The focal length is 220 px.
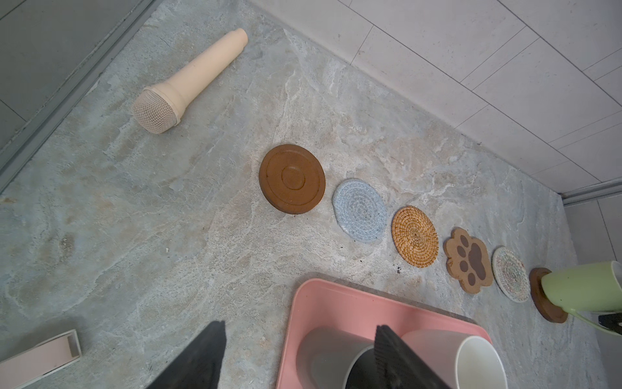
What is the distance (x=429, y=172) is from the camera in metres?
0.472

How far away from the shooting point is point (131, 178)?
27.1 centimetres

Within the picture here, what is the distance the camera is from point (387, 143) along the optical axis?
17.81 inches

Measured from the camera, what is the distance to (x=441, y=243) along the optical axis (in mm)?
421

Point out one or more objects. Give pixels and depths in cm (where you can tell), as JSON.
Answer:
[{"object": "beige toy microphone", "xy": [191, 81], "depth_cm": 30.3}, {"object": "green cup", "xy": [582, 289]}]

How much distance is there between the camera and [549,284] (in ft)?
1.517

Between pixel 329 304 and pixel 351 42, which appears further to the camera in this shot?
pixel 351 42

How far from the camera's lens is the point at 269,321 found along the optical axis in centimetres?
27.7

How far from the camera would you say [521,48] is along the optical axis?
41.7 cm

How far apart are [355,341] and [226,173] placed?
0.254 meters

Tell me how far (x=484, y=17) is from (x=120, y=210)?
646 millimetres

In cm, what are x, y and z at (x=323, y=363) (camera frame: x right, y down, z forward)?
(2.2, 15.1, 21.9)

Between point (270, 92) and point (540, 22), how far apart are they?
486 millimetres

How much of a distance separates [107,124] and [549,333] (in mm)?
855

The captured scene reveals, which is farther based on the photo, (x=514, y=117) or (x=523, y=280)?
(x=514, y=117)

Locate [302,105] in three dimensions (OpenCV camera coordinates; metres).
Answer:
(-0.001, -0.169, 0.402)

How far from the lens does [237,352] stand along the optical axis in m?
0.255

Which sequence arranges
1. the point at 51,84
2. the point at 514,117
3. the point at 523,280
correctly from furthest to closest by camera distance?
the point at 514,117, the point at 523,280, the point at 51,84
